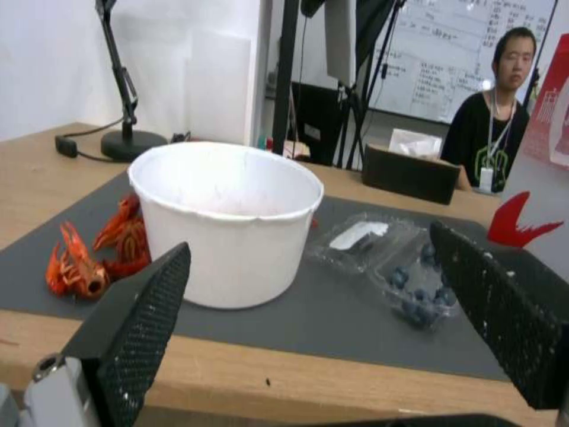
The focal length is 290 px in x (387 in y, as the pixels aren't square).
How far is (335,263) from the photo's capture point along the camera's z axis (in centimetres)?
38.5

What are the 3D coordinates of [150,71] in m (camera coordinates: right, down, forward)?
(-0.367, -0.300, 0.789)

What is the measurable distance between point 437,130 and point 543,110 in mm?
2441

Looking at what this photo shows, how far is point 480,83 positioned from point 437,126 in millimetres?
412

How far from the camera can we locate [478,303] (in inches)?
3.72

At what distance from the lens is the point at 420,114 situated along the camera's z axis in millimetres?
2573

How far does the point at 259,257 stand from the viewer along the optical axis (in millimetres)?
285

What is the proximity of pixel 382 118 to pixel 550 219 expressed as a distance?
7.821ft

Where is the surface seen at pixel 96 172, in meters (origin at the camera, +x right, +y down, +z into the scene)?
(-0.362, -0.064, 0.553)

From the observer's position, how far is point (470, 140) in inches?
72.88

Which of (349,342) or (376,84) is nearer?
(349,342)

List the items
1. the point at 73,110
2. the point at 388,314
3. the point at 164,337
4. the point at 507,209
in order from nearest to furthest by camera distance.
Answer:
the point at 164,337 → the point at 388,314 → the point at 507,209 → the point at 73,110

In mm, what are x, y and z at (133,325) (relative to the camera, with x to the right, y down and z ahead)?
(-40, 21, 76)

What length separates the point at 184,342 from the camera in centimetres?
26.6

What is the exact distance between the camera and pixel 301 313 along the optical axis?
323 millimetres

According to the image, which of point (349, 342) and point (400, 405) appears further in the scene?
point (349, 342)

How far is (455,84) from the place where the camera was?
249.1 centimetres

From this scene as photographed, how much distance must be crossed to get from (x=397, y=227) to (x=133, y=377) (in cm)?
45.6

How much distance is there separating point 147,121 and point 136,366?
0.862 m

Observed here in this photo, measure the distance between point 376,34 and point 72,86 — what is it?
48.21 inches

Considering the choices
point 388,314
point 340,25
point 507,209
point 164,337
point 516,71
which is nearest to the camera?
point 164,337

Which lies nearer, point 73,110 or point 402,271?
point 402,271

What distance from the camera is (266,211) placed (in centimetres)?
44.6
